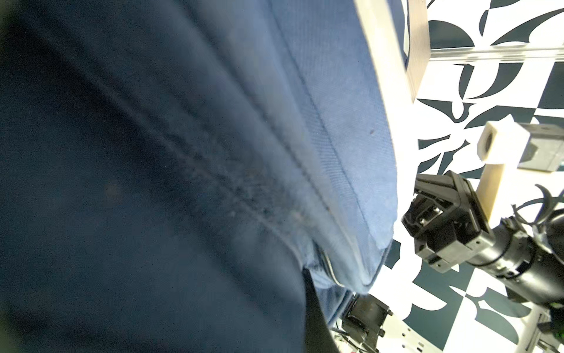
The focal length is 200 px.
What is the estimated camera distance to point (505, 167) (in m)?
0.164

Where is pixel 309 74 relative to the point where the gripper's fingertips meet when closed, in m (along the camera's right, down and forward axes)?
(0.007, -0.074, -0.042)

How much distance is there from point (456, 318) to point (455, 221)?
2.112 ft

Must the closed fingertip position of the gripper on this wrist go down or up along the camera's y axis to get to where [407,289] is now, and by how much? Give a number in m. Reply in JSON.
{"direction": "down", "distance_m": 0.336}

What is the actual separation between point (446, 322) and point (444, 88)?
28.41 inches

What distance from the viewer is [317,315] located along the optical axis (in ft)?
0.212

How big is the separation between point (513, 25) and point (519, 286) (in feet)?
2.312

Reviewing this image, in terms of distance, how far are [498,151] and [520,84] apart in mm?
710

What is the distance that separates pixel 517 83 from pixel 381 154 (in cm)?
87.8

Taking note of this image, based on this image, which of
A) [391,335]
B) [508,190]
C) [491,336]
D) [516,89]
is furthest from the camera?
[516,89]

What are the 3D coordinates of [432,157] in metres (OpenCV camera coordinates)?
(0.510, -0.040, 0.697)

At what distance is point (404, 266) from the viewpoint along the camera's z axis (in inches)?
27.28

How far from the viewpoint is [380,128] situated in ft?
0.211

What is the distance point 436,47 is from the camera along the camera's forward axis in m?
0.688

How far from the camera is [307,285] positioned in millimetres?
79

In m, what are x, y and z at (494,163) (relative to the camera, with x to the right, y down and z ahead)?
(0.178, -0.005, 0.169)

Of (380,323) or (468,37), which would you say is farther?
(468,37)

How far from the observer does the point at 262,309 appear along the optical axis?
69 mm

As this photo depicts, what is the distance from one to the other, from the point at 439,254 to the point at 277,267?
0.198 m

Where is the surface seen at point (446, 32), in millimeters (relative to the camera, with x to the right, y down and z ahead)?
(501, -406, 623)

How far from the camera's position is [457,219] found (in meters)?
0.197

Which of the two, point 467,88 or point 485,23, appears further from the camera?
point 467,88

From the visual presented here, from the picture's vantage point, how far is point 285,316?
6.6cm

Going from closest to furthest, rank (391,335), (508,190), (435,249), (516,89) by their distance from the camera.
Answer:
(508,190), (435,249), (391,335), (516,89)

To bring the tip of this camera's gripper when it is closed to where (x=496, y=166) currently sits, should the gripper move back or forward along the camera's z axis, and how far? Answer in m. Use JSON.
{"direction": "forward", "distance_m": 0.080}

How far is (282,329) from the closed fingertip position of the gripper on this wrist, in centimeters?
3.4
